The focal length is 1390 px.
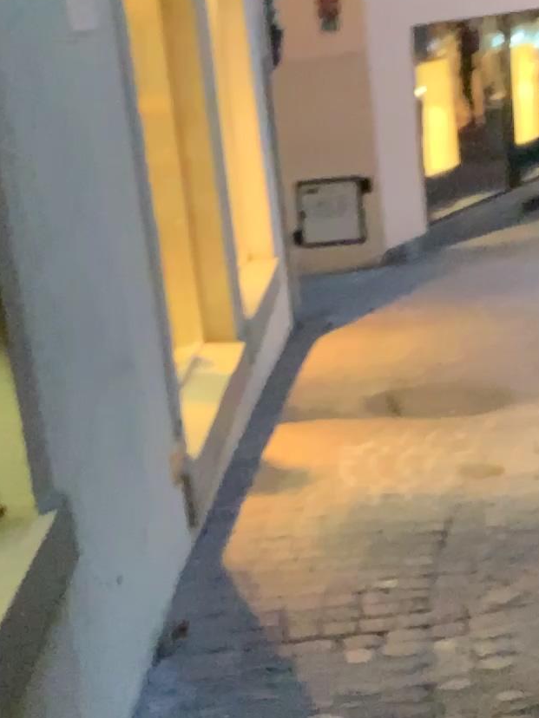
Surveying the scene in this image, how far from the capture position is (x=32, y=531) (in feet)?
7.68

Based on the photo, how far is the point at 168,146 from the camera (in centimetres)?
491

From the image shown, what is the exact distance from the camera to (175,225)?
16.1 feet

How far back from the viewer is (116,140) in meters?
3.79

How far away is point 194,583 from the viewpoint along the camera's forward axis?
4.04 meters

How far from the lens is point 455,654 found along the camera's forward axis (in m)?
3.31
